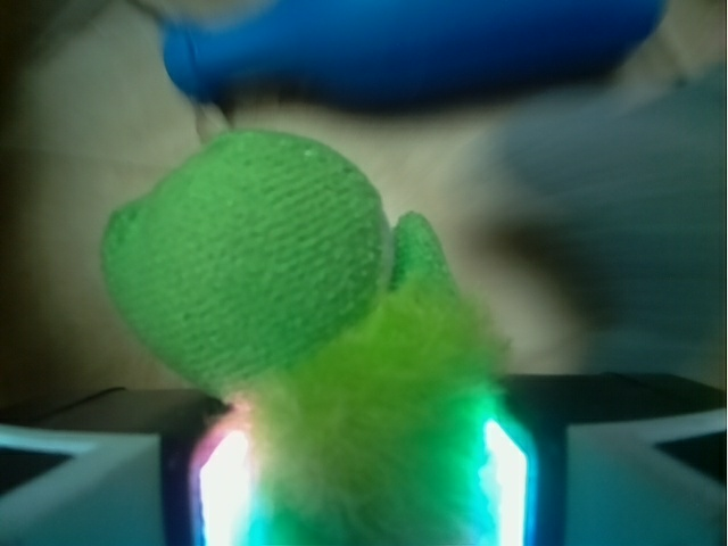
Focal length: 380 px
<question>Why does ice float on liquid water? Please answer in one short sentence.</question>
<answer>Ice floats because it is less dense than liquid water.</answer>
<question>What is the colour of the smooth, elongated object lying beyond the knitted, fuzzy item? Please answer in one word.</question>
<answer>Blue</answer>
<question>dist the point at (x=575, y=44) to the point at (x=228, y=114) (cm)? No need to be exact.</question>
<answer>10 centimetres</answer>
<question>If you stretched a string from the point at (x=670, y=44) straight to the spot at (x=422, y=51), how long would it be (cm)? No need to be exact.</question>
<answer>8 centimetres</answer>
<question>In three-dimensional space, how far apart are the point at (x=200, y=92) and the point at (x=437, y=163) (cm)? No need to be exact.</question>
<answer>7 centimetres</answer>
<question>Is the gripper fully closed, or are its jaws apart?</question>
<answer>Jaws apart</answer>
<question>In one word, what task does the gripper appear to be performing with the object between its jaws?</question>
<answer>Grasping</answer>
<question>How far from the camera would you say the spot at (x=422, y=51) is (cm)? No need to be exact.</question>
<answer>10 centimetres</answer>
